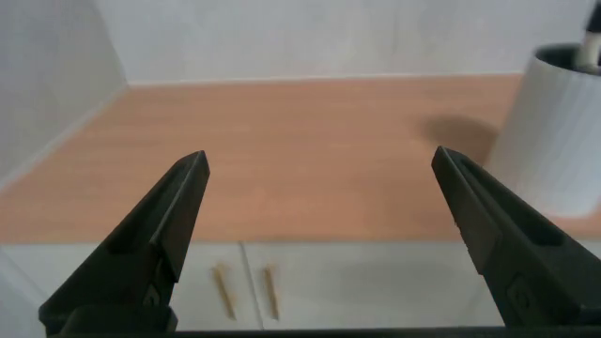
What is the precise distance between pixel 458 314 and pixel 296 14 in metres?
0.822

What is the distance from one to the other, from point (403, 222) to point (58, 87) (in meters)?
0.791

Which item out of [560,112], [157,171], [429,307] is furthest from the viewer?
[429,307]

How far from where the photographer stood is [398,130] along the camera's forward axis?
24.15 inches

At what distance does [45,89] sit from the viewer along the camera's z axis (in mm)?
657

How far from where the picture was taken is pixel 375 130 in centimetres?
61.9

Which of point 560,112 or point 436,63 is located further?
point 436,63

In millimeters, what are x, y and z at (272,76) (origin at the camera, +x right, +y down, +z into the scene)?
(-75, -282, 888)

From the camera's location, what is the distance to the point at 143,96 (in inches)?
31.18

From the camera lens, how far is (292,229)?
41.7 centimetres

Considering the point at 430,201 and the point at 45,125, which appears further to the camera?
the point at 45,125

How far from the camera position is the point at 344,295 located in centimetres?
57.7

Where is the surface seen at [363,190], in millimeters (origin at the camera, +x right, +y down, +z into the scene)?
(101, 26, 473)

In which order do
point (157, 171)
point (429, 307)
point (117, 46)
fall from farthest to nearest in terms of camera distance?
point (117, 46) > point (429, 307) > point (157, 171)

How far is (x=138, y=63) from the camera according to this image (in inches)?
34.55

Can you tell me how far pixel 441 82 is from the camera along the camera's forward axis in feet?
2.684

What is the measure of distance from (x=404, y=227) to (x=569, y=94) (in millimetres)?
253

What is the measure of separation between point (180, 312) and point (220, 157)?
32.1 cm

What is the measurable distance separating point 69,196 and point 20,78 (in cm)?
31.8

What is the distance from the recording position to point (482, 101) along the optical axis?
0.717m

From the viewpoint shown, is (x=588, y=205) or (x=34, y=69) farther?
(x=34, y=69)

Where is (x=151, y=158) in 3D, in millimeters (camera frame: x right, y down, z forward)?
(-270, -28, 561)

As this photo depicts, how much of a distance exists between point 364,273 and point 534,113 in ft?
1.125
